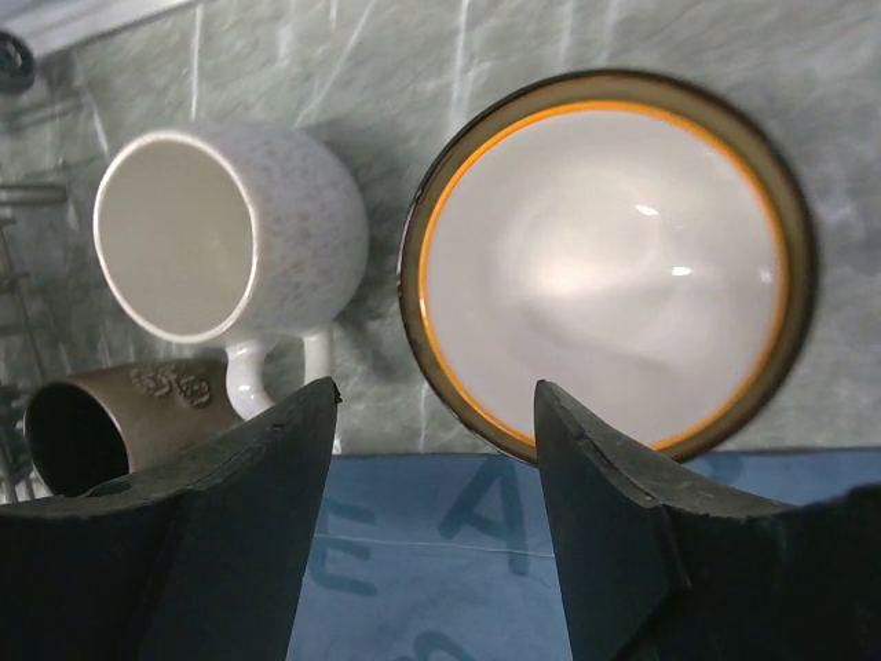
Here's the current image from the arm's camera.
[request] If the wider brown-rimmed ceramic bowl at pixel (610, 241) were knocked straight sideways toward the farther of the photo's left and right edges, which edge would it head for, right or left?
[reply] left
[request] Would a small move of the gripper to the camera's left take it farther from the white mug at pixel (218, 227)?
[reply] no
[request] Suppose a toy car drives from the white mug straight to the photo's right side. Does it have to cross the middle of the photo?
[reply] yes
